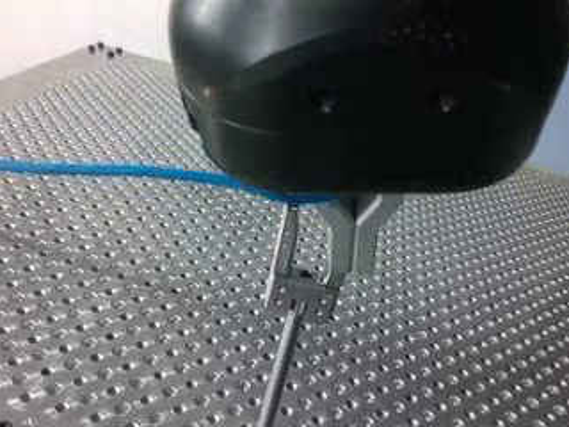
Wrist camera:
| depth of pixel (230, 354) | 361 mm |
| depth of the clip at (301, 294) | 237 mm |
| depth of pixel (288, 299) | 240 mm |
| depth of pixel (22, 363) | 323 mm |
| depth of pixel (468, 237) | 578 mm |
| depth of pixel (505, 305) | 480 mm |
